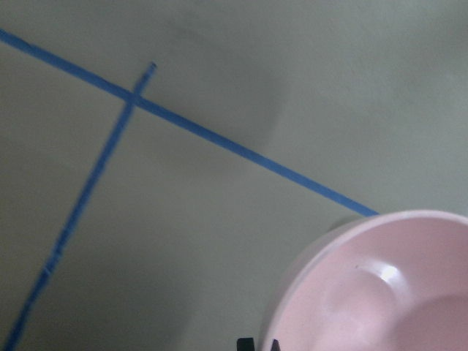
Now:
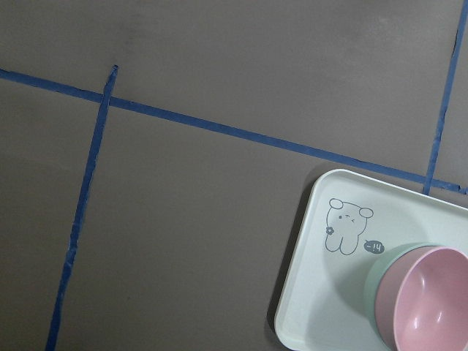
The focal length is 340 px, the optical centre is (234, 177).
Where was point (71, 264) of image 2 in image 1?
[49, 271]
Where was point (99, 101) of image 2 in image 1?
[125, 98]
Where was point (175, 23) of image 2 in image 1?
[229, 31]
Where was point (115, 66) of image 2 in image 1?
[153, 65]
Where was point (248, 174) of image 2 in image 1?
[269, 215]
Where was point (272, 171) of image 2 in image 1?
[295, 217]
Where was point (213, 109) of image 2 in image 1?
[248, 136]
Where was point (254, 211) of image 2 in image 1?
[265, 257]
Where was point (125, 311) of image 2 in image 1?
[98, 336]
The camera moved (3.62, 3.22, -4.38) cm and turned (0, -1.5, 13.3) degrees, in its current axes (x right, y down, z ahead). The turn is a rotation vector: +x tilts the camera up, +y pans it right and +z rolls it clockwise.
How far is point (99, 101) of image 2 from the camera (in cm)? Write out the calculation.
Match in image 1: (125, 98)
Lens distortion: small
With the camera's turn undone = (125, 98) rotated by (0, 1.5, -13.3) degrees = (120, 125)
Disparity in y = 125 - 101 = 24 px
Pixels from centre = 125 - 177 = -52 px
Depth = (focal length * move down - pixels from centre * move ahead) / disparity = (340 * 3.22 - (-52) * (-4.38)) / 24 = (1094.8 - 227.76) / 24 = 867.04 / 24 = 36.1 cm
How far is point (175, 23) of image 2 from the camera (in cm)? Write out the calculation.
Match in image 1: (229, 31)
Lens distortion: small
With the camera's turn undone = (229, 31) rotated by (0, 1.5, -13.3) degrees = (204, 35)
Disparity in x = 204 - 175 = 29 px
Pixels from centre = 204 - 234 = -30 px
Depth = (focal length * move right - pixels from centre * move ahead) / disparity = (340 * 3.62 - (-30) * (-4.38)) / 29 = (1230.8 - 131.4) / 29 = 1099.4 / 29 = 37.9 cm
